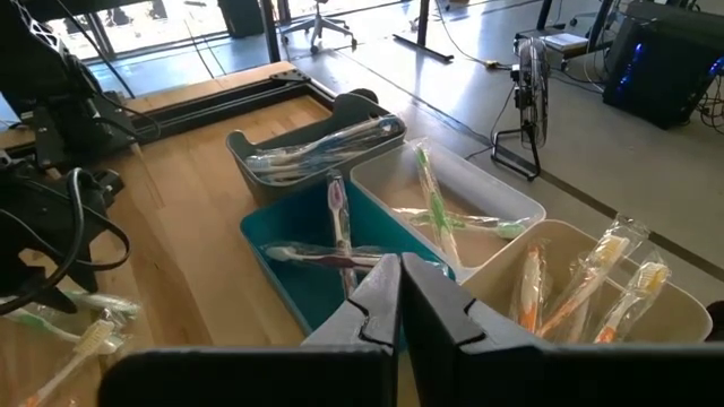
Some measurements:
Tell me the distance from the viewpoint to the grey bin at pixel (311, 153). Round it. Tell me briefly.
Measured from the camera, the grey bin at pixel (311, 153) is 48cm away.
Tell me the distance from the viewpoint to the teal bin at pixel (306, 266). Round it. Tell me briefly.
Measured from the camera, the teal bin at pixel (306, 266) is 39cm away.
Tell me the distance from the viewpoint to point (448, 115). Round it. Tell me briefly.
Measured from the camera, point (448, 115) is 240cm away.
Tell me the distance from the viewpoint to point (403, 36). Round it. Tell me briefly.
Measured from the camera, point (403, 36) is 344cm away.
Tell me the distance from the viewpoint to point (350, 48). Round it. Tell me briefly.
Measured from the camera, point (350, 48) is 333cm away.
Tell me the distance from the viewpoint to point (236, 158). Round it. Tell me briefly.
Measured from the camera, point (236, 158) is 42cm away.
